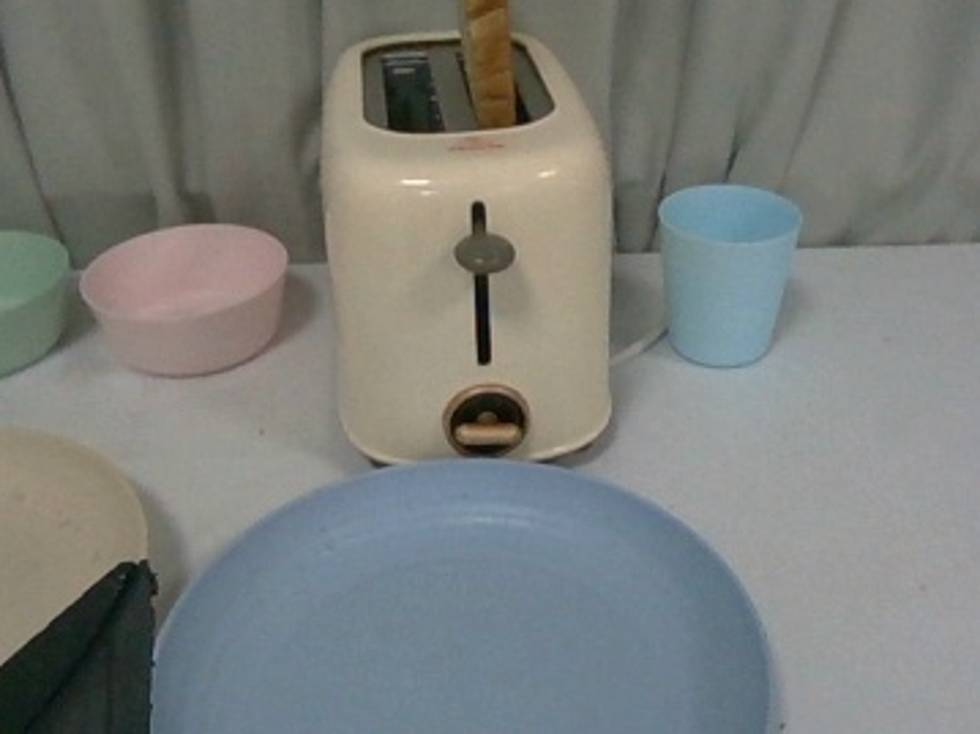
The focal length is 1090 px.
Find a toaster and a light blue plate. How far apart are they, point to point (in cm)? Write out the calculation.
Toaster: pixel (468, 230), depth ≈ 45.7 cm
Light blue plate: pixel (468, 691), depth ≈ 41.4 cm
Difference in the image plane ≈ 18.0 cm
Depth difference = 45.7 - 41.4 = 4.3 cm
Straight-line distance = √(difference in the image plane² + depth difference²) = √(18.0² + 4.3²) = 18.5 cm
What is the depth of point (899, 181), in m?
0.705
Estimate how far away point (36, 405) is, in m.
0.603
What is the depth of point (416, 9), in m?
0.626
